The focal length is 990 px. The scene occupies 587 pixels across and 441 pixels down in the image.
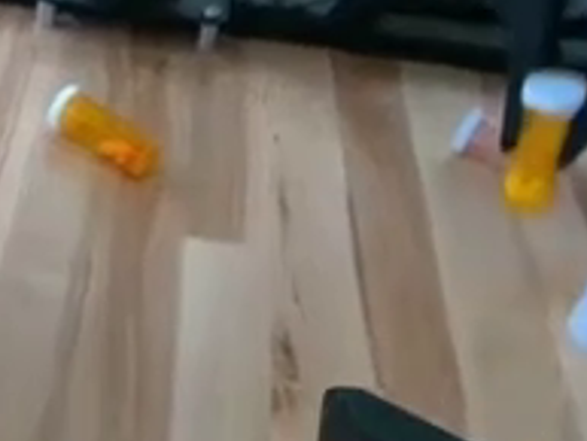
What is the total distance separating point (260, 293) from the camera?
1.609 feet

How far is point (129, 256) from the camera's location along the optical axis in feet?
1.598

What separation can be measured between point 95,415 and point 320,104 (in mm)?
279

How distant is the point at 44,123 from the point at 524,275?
0.270 meters

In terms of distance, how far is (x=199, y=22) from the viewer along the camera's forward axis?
2.077 ft

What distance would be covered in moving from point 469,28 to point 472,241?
7.58 inches

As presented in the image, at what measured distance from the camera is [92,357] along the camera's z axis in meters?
0.434

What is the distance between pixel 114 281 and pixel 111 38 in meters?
0.220

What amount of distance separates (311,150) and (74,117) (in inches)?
5.48

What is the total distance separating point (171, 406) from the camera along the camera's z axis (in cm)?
42.5

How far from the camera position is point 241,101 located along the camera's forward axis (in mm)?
609

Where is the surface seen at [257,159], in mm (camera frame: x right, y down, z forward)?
(-23, -34, 570)

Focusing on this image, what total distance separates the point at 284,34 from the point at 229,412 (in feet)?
1.024

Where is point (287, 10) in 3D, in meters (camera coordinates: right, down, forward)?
(-0.007, -0.135, 0.658)

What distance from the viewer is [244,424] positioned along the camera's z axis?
42.8cm

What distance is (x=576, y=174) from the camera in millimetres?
626

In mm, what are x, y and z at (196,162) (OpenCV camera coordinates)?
(-56, -32, 556)

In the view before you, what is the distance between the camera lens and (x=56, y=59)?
0.602 meters
